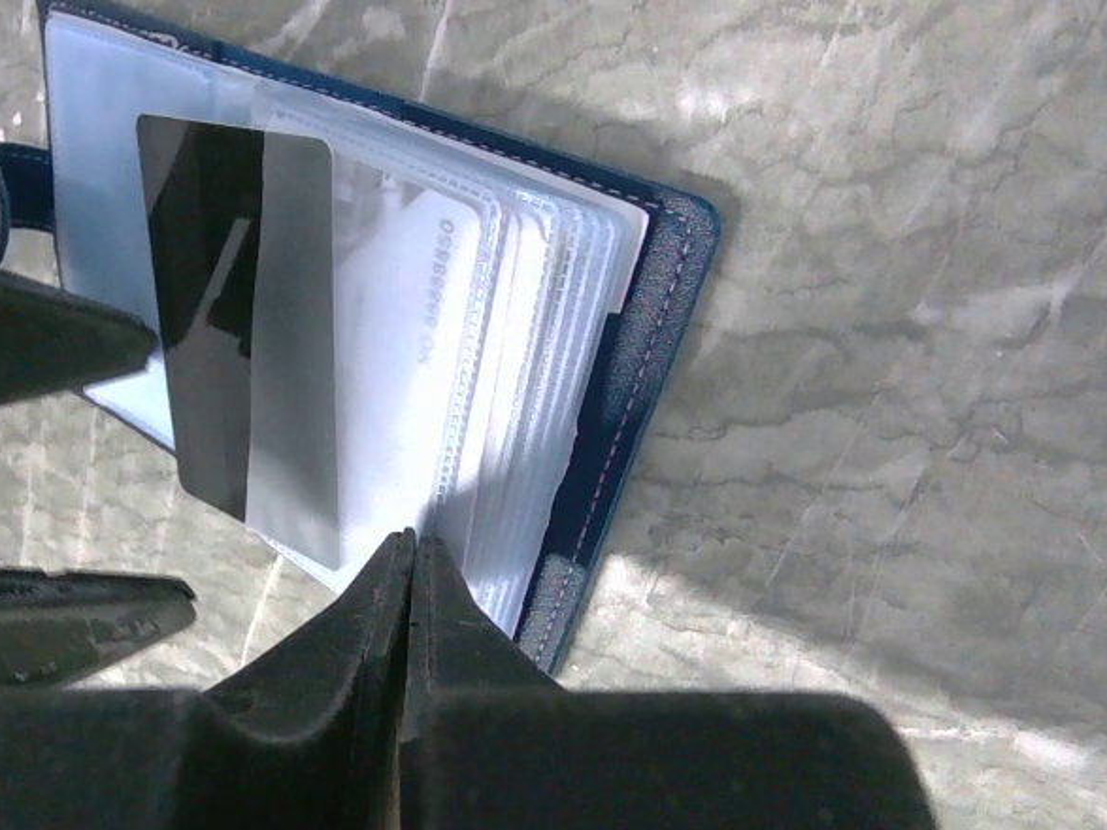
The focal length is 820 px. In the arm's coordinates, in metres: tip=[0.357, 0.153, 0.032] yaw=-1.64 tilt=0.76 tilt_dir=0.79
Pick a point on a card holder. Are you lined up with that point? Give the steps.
Card holder: pixel (589, 397)
Spot straight below the gripper: (483, 506)
Error right in the image ~ 0.026 m
Error up in the image ~ 0.031 m
Image right, in the arm's axes = (cos(yaw), sin(yaw)) = (cos(-1.64), sin(-1.64)) = (-0.069, -0.998)
Image up, in the arm's axes = (-sin(yaw), cos(yaw)) = (0.998, -0.069)
Move = error right * image right + error up * image up = 0.026 * (-0.069, -0.998) + 0.031 * (0.998, -0.069) = (0.029, -0.028) m
Target = tip + move = (0.357, 0.153) + (0.029, -0.028) = (0.386, 0.125) m
Distance to move = sqrt(0.029**2 + (-0.028)**2) = 0.040 m
Lined up (within 0.02 m)? 0.040 >= 0.02, so no
